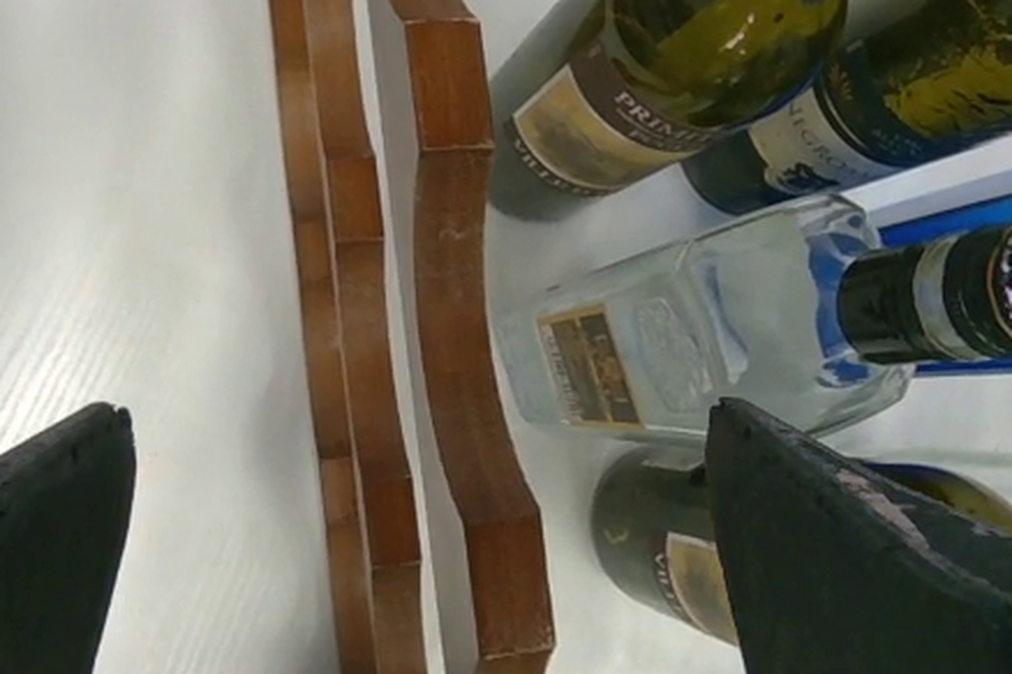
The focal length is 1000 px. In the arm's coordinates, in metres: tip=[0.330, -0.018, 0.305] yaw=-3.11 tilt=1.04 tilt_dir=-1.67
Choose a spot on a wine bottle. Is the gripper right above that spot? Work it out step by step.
Wine bottle: at (682, 38)
Going straight down, the gripper lands at: (272, 441)
Offset right in the image: about 0.101 m
Offset up in the image: about 0.113 m
Image right, in the arm's axes = (cos(yaw), sin(yaw)) = (cos(-3.11), sin(-3.11)) = (-1.000, -0.032)
Image up, in the arm's axes = (-sin(yaw), cos(yaw)) = (0.032, -1.000)
Move = offset right * image right + offset up * image up = 0.101 * (-1.000, -0.032) + 0.113 * (0.032, -1.000) = (-0.097, -0.116) m
New position = tip + move = (0.330, -0.018) + (-0.097, -0.116) = (0.233, -0.134) m
Length of the move = sqrt((-0.097)^2 + (-0.116)^2) = 0.151 m
Lined up (within 0.02 m)? 0.151 >= 0.02, so no
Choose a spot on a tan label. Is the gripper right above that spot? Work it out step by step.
Tan label: at (594, 388)
Going straight down, the gripper lands at: (272, 441)
Offset right in the image: about 0.108 m
Offset up in the image: about 0.018 m
Image right, in the arm's axes = (cos(yaw), sin(yaw)) = (cos(-3.11), sin(-3.11)) = (-1.000, -0.032)
Image up, in the arm's axes = (-sin(yaw), cos(yaw)) = (0.032, -1.000)
Move = offset right * image right + offset up * image up = 0.108 * (-1.000, -0.032) + 0.018 * (0.032, -1.000) = (-0.107, -0.021) m
New position = tip + move = (0.330, -0.018) + (-0.107, -0.021) = (0.223, -0.039) m
Length of the move = sqrt((-0.107)^2 + (-0.021)^2) = 0.109 m
Lined up (within 0.02 m)? 0.109 >= 0.02, so no
